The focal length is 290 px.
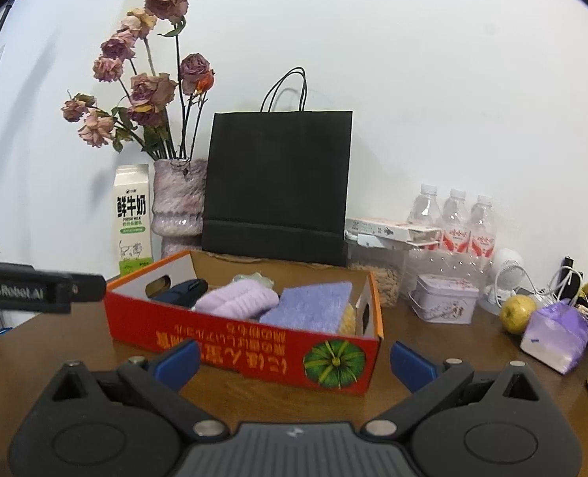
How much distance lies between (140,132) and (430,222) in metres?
0.61

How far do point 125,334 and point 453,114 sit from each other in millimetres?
679

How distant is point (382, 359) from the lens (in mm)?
327

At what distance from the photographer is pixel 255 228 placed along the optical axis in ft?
1.64

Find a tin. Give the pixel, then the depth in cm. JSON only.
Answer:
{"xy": [444, 298], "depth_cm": 42.6}

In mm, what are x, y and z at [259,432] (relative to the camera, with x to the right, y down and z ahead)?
(-7, 39, 50)

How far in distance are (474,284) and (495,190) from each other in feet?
0.67

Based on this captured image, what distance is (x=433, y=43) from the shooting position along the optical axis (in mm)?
475

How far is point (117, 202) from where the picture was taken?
1.586 ft

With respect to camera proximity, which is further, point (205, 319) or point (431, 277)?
point (431, 277)

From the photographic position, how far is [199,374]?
27.6cm

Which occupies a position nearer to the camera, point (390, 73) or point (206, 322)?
point (206, 322)

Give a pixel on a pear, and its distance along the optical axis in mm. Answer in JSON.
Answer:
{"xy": [517, 309], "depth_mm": 368}

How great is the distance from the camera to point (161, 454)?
40mm

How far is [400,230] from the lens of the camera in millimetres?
423

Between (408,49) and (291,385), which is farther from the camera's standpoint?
(408,49)

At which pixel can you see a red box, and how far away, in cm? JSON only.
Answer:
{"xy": [256, 343], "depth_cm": 26.6}

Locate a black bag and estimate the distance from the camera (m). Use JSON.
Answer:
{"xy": [278, 186], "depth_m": 0.484}

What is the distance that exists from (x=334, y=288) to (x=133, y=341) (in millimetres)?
266

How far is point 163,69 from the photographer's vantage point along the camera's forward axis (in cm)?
60.1

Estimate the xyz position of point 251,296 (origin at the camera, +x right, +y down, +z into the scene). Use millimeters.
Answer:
(-50, 68, 340)
